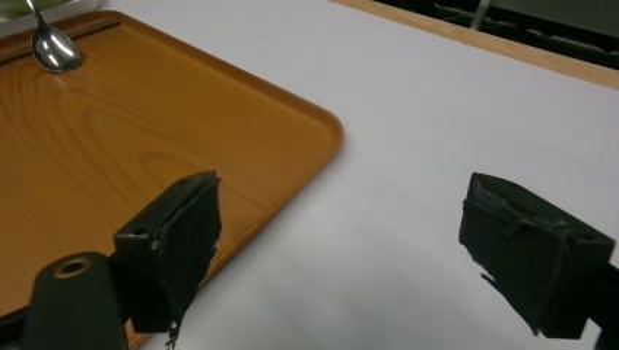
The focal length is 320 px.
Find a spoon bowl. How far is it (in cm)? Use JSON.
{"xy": [53, 50], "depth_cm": 31.4}
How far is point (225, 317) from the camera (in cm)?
16.7
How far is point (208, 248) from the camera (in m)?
0.08
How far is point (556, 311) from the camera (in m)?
0.07
